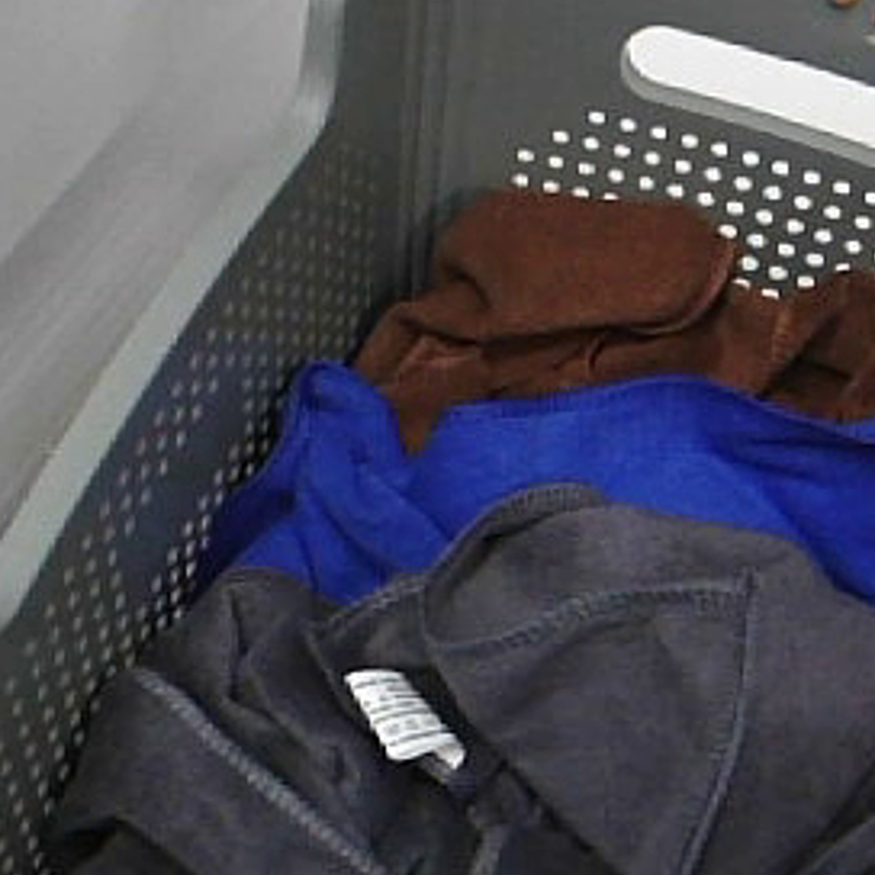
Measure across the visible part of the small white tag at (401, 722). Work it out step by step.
True span ≈ 3.7 cm
Edges: (357, 671), (447, 776)
Span in the image = √((447 − 357)² + (776 − 671)²) = 138 px
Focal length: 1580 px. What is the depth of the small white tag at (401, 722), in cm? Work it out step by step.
Depth = focal length × true span / span in the image = 1580 × 3.7 / 138 = 42.4 cm
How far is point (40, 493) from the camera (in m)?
0.364
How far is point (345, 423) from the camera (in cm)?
49.6
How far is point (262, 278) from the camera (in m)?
0.441
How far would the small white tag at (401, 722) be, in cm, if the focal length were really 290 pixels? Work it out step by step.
Depth = focal length × true span / span in the image = 290 × 3.7 / 138 = 7.8 cm
